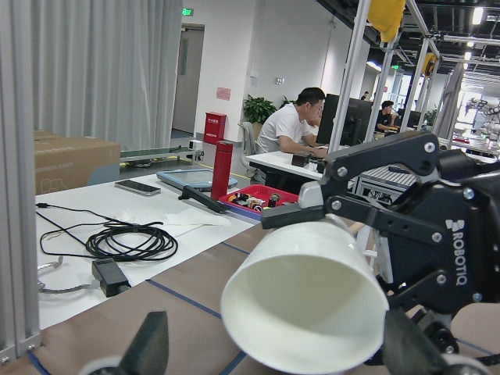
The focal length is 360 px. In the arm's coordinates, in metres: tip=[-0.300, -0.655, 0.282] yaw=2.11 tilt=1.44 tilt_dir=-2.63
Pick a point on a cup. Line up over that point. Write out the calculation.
Cup: pixel (305, 305)
Going straight down, the gripper lands: below the picture
Error right in the picture ≈ 0.018 m
Error up in the picture ≈ 0.037 m
Picture right, in the arm's axes = (cos(yaw), sin(yaw)) = (cos(2.11), sin(2.11)) = (-0.513, 0.858)
Picture up, in the arm's axes = (-sin(yaw), cos(yaw)) = (-0.858, -0.513)
Move = error right · picture right + error up · picture up = 0.018 · (-0.513, 0.858) + 0.037 · (-0.858, -0.513) = (-0.041, -0.004) m
Target = tip + move = (-0.300, -0.655) + (-0.041, -0.004) = (-0.341, -0.659) m
Distance to move = √((-0.041)² + (-0.004)²) = 0.041 m
Lined up before the move (within 0.02 m)? 0.041 ≥ 0.02, so no
